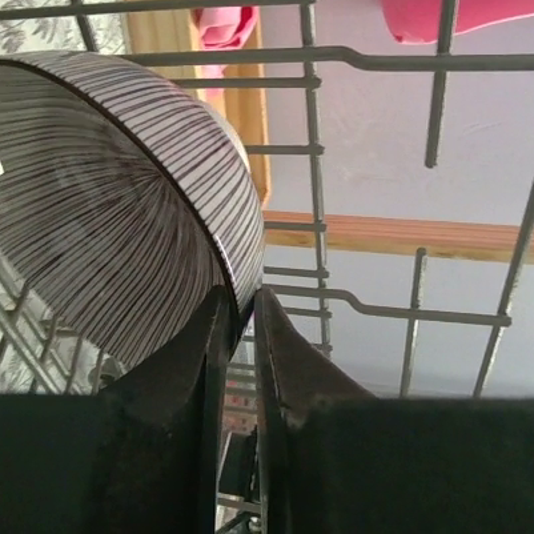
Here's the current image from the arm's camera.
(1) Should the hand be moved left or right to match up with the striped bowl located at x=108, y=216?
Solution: left
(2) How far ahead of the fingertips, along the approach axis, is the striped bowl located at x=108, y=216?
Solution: 5.0 cm
